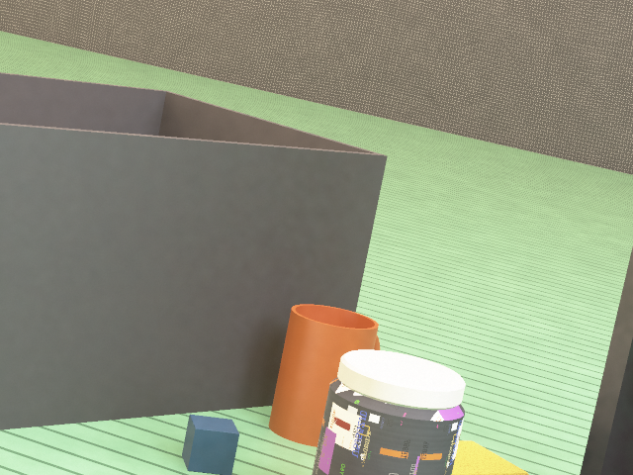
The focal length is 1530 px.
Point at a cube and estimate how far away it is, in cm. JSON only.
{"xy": [210, 444], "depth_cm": 108.6}
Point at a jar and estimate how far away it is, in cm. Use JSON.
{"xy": [390, 417], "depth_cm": 94.3}
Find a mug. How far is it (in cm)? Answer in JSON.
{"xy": [315, 366], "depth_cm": 119.2}
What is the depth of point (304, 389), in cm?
119.7
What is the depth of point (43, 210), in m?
1.073
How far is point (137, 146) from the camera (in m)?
1.119
